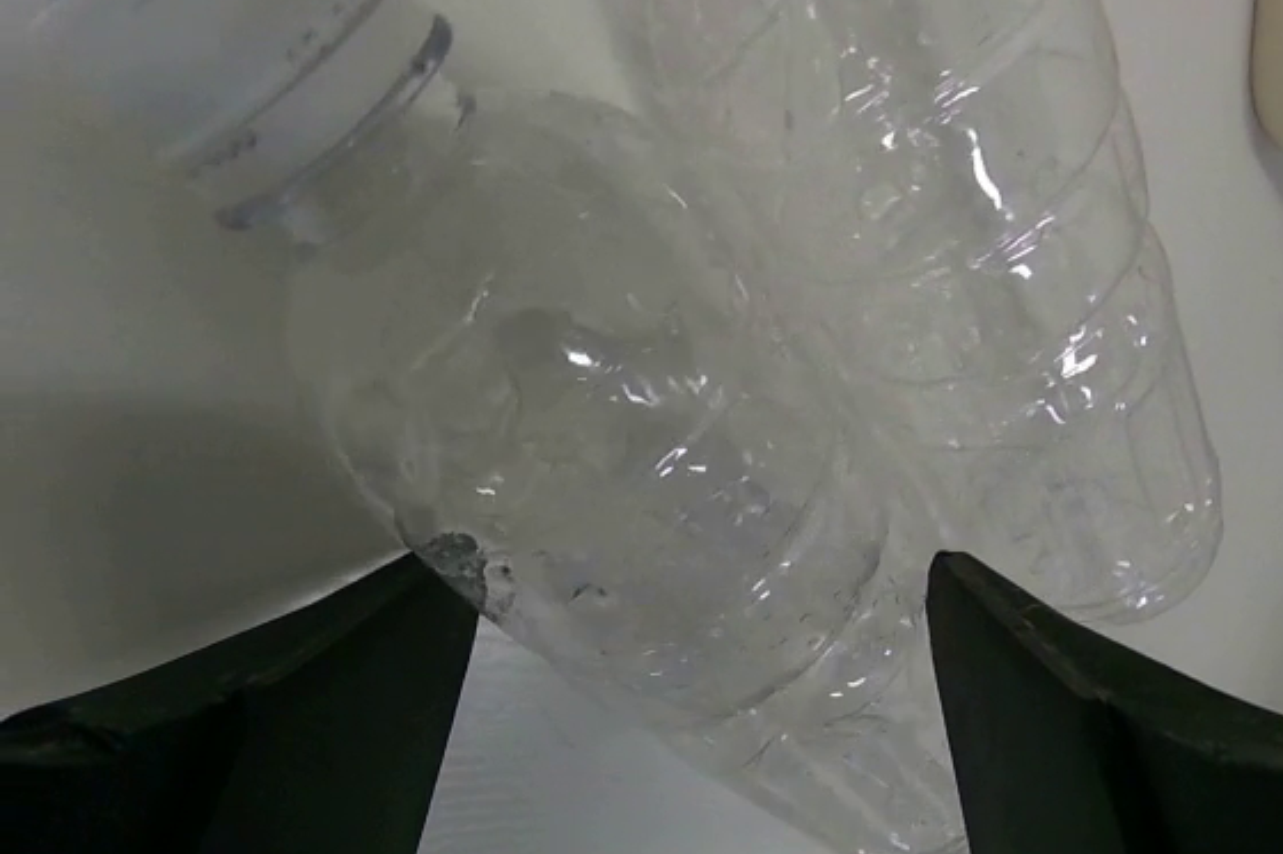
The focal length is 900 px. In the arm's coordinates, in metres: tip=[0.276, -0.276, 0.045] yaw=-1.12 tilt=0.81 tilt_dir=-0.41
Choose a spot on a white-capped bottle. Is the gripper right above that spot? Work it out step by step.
White-capped bottle: at (596, 527)
Going straight down, the gripper lands at: (615, 514)
Error right in the picture ≈ -0.004 m
Error up in the picture ≈ -0.001 m
Picture right, in the arm's axes = (cos(yaw), sin(yaw)) = (cos(-1.12), sin(-1.12)) = (0.436, -0.900)
Picture up, in the arm's axes = (-sin(yaw), cos(yaw)) = (0.900, 0.436)
Move = error right · picture right + error up · picture up = -0.004 · (0.436, -0.900) + (-0.001) · (0.900, 0.436) = (-0.003, 0.003) m
Goal = tip + move = (0.276, -0.276) + (-0.003, 0.003) = (0.273, -0.273) m
Distance to move = √((-0.003)² + 0.003²) = 0.004 m
Lined up (within 0.02 m)? 0.004 < 0.02, so yes
